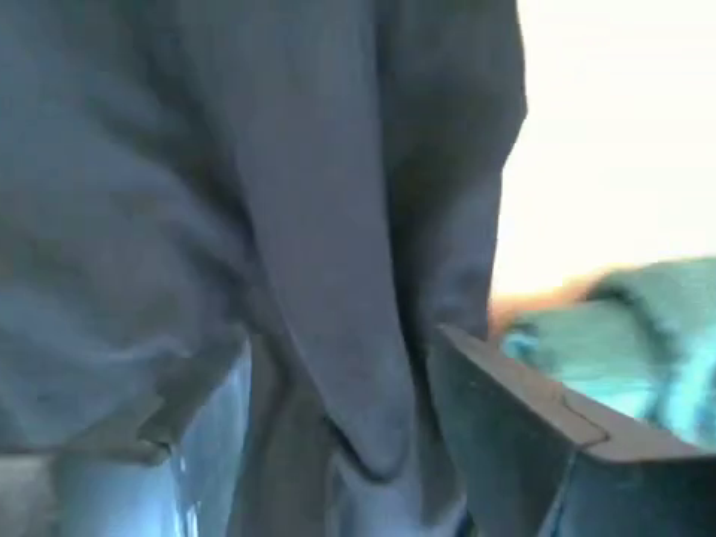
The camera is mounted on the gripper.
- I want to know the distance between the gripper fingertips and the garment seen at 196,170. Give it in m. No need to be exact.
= 0.10
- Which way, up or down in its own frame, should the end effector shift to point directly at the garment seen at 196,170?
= up
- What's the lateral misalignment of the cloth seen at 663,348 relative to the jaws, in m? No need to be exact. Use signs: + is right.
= 0.11
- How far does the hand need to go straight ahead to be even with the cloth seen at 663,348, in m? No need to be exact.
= 0.05
